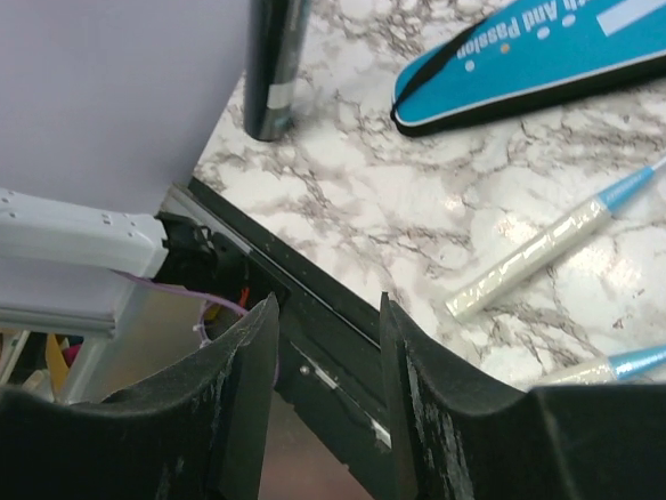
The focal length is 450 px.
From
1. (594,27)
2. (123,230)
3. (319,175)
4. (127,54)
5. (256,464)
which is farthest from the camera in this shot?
(127,54)

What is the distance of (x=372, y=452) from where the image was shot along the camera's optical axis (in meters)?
0.463

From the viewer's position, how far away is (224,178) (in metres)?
0.750

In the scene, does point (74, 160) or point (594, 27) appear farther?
point (74, 160)

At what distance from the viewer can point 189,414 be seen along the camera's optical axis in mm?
65

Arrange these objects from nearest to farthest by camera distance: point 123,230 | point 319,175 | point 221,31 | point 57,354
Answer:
point 123,230, point 319,175, point 221,31, point 57,354

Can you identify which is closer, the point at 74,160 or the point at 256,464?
the point at 256,464

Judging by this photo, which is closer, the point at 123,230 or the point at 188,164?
the point at 123,230

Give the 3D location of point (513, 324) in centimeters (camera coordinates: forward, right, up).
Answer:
(40.8, 16.7, -6.9)

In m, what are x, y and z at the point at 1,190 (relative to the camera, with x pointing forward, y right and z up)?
(0.435, -0.318, 0.058)

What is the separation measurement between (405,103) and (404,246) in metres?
0.167

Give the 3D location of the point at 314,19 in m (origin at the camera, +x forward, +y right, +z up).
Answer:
(0.704, -0.030, 0.363)

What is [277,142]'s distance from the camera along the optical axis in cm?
68.6

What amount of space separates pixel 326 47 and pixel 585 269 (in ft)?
1.598

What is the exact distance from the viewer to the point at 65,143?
0.703 m

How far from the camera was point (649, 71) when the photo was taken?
1.215 ft

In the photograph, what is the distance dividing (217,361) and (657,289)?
379mm

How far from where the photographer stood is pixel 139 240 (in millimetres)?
507

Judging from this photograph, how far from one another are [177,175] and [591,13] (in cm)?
68.7

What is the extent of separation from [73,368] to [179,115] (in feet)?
1.758

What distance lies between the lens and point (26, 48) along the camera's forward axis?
625mm

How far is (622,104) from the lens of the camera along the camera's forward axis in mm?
394
